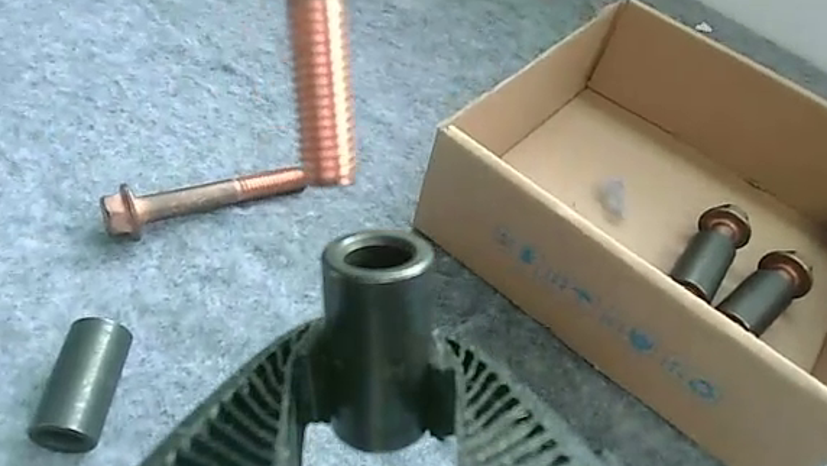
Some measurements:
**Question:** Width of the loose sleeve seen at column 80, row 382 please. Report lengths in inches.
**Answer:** Around 0.7 in, I'd say.

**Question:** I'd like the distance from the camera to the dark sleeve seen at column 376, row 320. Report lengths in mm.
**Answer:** Approximately 100 mm.

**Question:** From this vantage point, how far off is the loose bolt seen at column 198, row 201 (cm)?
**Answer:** About 23.7 cm.

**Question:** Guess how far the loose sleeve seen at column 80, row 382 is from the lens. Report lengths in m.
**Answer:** Somewhere near 0.180 m.

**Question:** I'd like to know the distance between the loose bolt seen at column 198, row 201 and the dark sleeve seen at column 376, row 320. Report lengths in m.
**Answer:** Best guess: 0.156 m.

